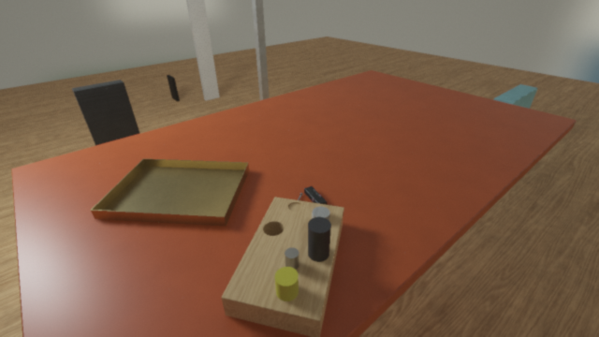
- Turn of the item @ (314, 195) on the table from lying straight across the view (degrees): 63
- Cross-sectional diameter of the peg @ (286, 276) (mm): 28
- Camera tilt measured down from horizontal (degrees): 32
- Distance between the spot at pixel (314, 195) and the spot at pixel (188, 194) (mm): 255
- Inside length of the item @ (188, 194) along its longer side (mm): 244
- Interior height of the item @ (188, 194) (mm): 20
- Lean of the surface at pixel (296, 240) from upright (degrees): 90
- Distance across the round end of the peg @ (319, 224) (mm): 31
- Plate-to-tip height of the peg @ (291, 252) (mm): 24
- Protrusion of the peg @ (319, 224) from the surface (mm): 55
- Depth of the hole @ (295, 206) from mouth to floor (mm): 3
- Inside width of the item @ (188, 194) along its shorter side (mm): 180
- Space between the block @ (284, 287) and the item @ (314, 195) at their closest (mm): 28
